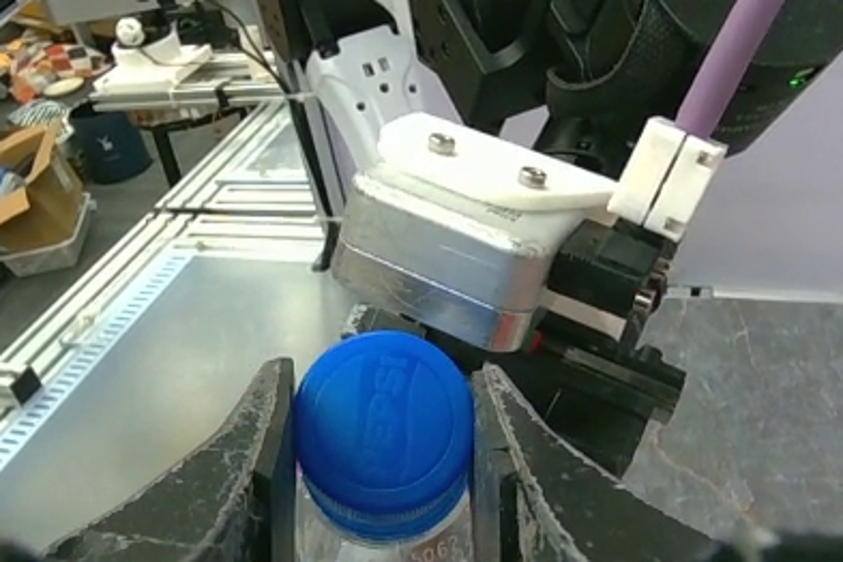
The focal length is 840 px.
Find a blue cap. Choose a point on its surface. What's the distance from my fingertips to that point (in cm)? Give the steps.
Where the fingertips would meet: at (387, 381), depth ≈ 14.9 cm
Blue cap: at (382, 406), depth ≈ 13.1 cm
Forward = object depth - fingertip depth = 13.1 - 14.9 = -1.8 cm
Right of the fingertips ≈ 0.0 cm
Down from the fingertips ≈ 0.2 cm
Distance = √(forward² + right² + down²) = √((-1.8)² + 0.0² + 0.2²) = 1.8 cm
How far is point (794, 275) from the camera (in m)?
0.775
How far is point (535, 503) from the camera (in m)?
0.086
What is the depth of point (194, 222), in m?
1.033
